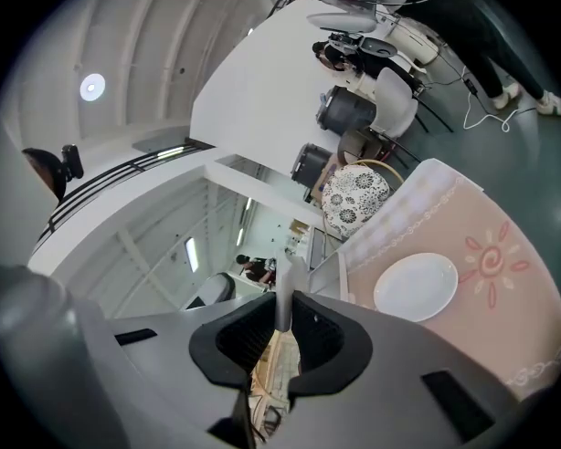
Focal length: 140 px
camera range to point (223,120) (feet) ... 7.0
point (357,290) z-depth (feet) ... 1.0
measured depth of point (338,287) (feet) ... 1.3
point (210,203) z-depth (feet) ... 9.2
